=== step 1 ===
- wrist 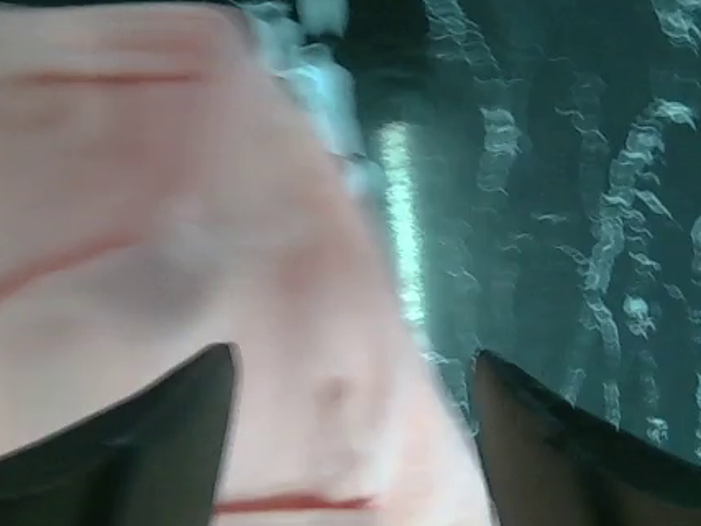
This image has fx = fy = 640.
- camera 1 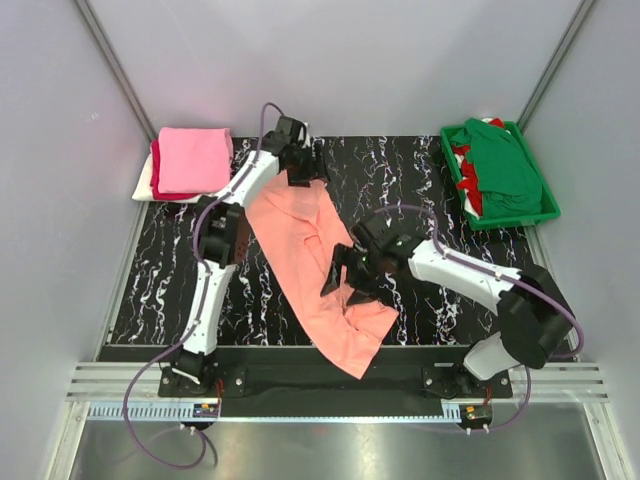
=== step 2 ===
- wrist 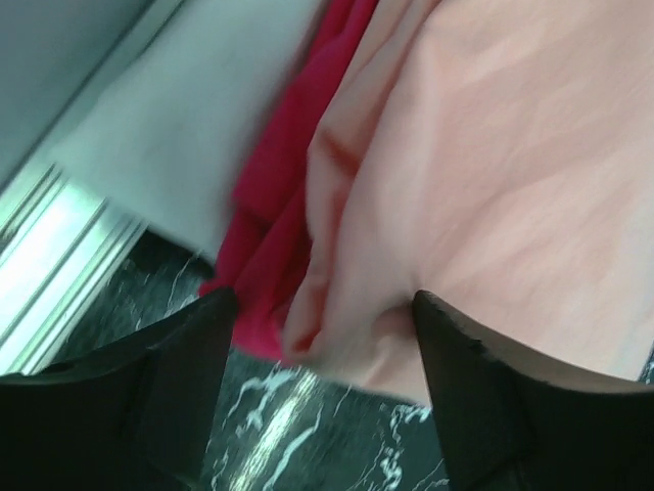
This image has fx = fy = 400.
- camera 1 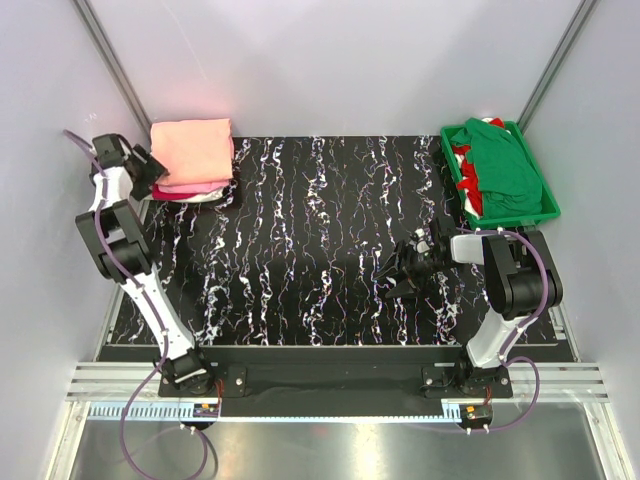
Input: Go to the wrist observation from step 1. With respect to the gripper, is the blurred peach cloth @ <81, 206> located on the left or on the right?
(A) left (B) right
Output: (A) left
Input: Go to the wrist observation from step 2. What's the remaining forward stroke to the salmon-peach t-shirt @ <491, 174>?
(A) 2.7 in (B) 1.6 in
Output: (B) 1.6 in
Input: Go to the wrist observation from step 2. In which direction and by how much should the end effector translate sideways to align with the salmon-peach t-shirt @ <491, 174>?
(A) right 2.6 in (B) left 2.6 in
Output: (A) right 2.6 in
